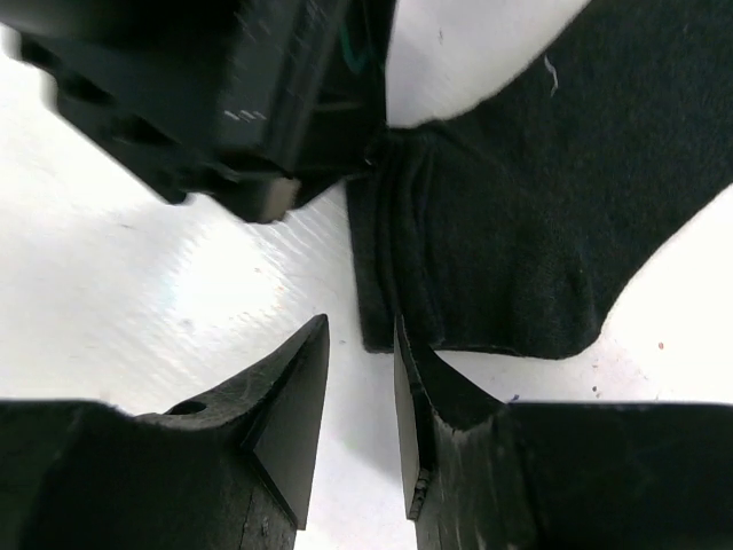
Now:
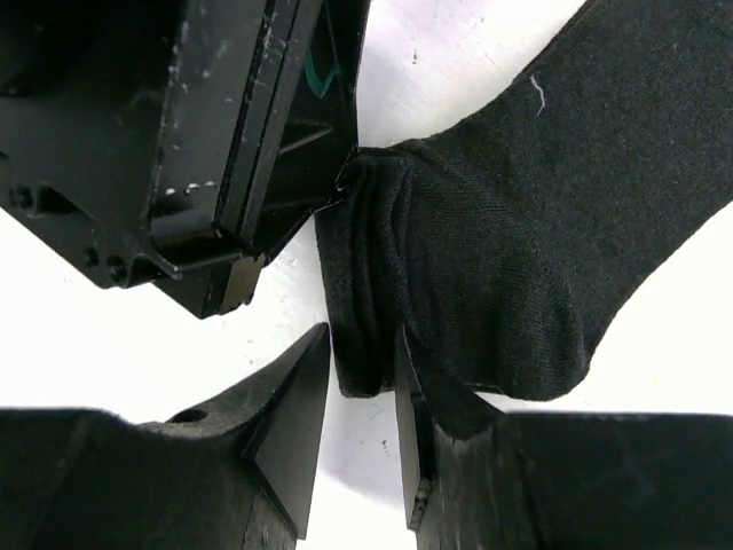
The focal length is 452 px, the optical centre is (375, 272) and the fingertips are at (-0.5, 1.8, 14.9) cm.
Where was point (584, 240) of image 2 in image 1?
[596, 211]
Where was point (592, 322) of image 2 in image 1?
[604, 289]
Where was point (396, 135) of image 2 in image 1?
[422, 118]
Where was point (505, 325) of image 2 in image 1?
[519, 289]
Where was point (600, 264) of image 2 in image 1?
[612, 234]
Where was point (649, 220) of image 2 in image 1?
[661, 193]
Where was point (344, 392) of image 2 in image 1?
[366, 347]
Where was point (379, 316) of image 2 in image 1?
[399, 278]
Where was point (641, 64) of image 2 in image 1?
[652, 46]
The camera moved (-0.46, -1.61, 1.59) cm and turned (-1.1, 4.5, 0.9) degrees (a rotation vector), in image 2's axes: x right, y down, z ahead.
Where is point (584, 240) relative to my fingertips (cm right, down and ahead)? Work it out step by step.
In image 1: (596, 211)
Lens distortion: small
With the camera's turn undone = (596, 211) rotated by (1.1, -4.5, -0.9) degrees = (553, 201)
Disparity in y = 201 - 240 = -39 px
Pixels from centre = 201 - 272 = -71 px
Depth = (focal length * move down - pixels from centre * move ahead) / disparity = (452 * (-1.61) - (-71) * 1.59) / (-39) = (-727.72 - (-112.89)) / (-39) = -614.83 / (-39) = 15.8 cm
Right of the camera = (x - centre x) * depth / focal length = (584 - 375) * 15.8 / 452 = 7.3 cm
Down from the camera = (y - centre y) * depth / focal length = (240 - 272) * 15.8 / 452 = -1.1 cm
From the fingertips = (right, down, depth) - fingertips = (7.3, -1.1, 15.8) - (-0.5, 1.8, 14.9) = (7.8, -2.9, 0.9) cm
If I closed now, would that point be between the fingertips? no
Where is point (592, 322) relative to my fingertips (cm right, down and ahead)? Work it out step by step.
In image 1: (604, 289)
Lens distortion: small
With the camera's turn undone = (604, 289) rotated by (1.1, -4.5, -0.9) degrees = (561, 277)
Disparity in y = 277 - 322 = -45 px
Pixels from centre = 277 - 272 = 5 px
Depth = (focal length * move down - pixels from centre * move ahead) / disparity = (452 * (-1.61) - 5 * 1.59) / (-45) = (-727.72 - 7.95) / (-45) = -735.67 / (-45) = 16.3 cm
Right of the camera = (x - centre x) * depth / focal length = (592 - 375) * 16.3 / 452 = 7.8 cm
Down from the camera = (y - centre y) * depth / focal length = (322 - 272) * 16.3 / 452 = 1.8 cm
From the fingertips = (right, down, depth) - fingertips = (7.8, 1.8, 16.3) - (-0.5, 1.8, 14.9) = (8.3, 0.0, 1.4) cm
If I closed now, would that point be between the fingertips? no
